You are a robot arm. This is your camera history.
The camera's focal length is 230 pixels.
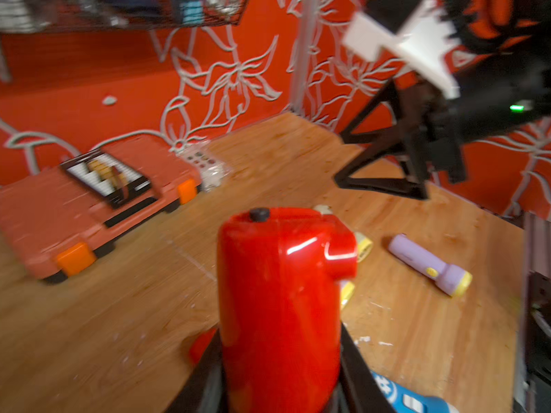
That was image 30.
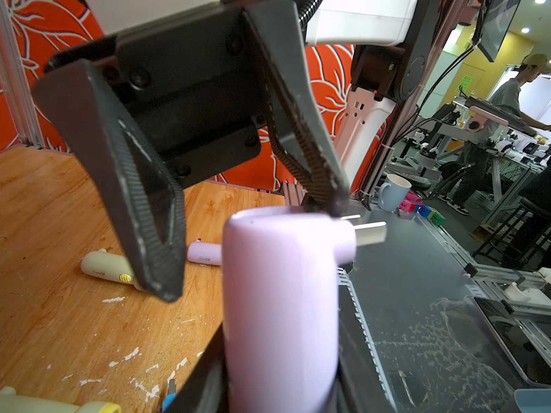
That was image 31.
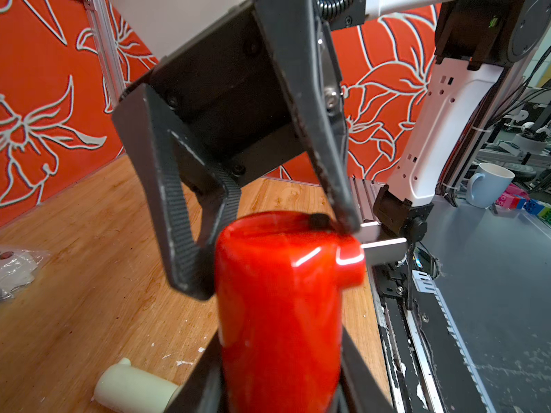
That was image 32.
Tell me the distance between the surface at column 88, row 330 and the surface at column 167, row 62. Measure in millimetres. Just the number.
384
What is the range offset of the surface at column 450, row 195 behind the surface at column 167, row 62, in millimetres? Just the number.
574
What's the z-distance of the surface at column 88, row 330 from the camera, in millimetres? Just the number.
331
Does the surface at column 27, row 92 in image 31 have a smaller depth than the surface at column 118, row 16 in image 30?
No.
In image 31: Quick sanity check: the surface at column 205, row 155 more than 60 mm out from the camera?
Yes.
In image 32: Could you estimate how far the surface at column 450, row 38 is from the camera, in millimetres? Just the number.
272
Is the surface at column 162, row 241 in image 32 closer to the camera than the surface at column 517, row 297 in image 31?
Yes.
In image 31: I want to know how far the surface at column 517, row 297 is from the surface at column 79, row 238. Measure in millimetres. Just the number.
980
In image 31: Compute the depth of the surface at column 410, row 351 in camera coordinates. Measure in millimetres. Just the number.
402
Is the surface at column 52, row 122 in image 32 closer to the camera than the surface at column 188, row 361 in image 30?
No.
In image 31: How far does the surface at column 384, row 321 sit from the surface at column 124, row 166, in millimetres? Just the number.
497
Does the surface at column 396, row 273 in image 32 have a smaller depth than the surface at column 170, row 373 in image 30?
No.
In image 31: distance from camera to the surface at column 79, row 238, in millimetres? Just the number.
434
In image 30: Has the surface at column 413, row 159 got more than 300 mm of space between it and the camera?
No.
